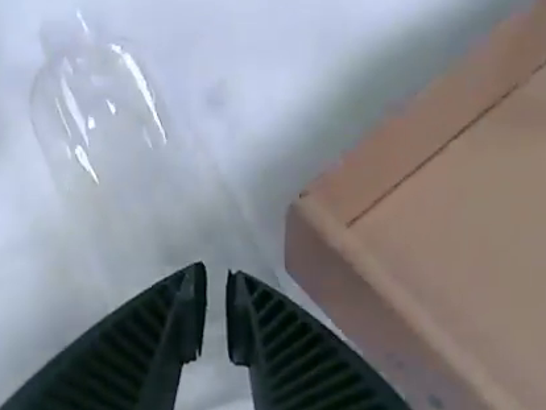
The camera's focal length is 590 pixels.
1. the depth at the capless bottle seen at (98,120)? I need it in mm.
211 mm
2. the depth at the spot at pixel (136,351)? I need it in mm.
106 mm
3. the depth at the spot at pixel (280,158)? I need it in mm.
202 mm
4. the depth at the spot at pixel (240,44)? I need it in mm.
224 mm
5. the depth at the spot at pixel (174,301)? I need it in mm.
123 mm
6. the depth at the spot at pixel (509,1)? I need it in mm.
227 mm
